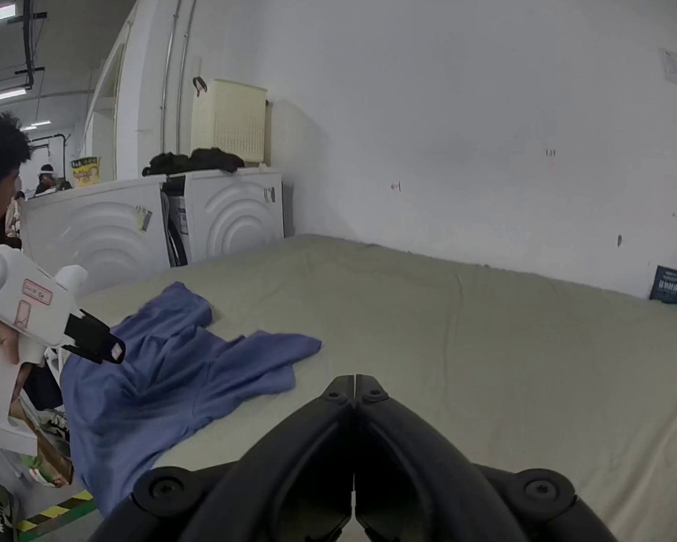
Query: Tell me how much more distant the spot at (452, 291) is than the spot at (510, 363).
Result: ~0.299 meters
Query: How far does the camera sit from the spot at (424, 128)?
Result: ~1.004 meters
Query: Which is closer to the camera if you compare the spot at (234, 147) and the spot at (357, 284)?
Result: the spot at (357, 284)
